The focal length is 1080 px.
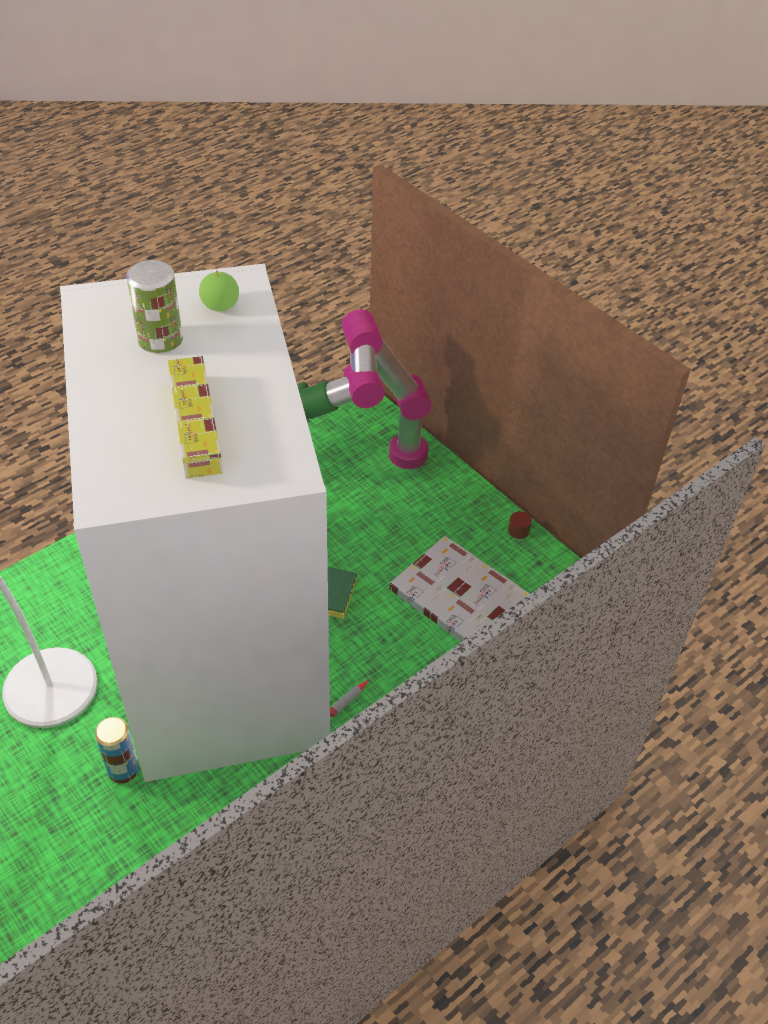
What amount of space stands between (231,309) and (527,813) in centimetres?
110.2

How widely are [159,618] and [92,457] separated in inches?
9.74

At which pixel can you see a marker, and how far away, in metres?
[347, 698], 1.930 metres

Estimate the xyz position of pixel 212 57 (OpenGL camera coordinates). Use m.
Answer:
(-0.720, 1.907, -4.521)

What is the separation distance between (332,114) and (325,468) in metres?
2.801

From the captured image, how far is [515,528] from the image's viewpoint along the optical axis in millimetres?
2197

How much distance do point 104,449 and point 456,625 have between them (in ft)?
2.766

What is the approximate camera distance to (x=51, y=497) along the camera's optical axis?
309.7 centimetres

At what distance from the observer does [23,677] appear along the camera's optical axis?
193.7 centimetres

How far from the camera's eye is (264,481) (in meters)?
1.408

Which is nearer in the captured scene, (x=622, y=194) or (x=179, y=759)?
(x=179, y=759)

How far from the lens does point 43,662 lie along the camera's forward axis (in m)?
1.876

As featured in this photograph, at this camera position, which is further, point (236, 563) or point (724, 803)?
point (724, 803)

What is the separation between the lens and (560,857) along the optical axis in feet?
7.923

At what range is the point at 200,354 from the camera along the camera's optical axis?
5.167 ft

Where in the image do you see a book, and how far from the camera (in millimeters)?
[456,589], 2097 millimeters

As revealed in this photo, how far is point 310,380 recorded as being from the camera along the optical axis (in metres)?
3.469

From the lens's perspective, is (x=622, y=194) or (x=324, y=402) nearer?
(x=324, y=402)

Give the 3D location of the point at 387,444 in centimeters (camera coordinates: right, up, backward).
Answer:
(0.8, 15.0, -239.0)
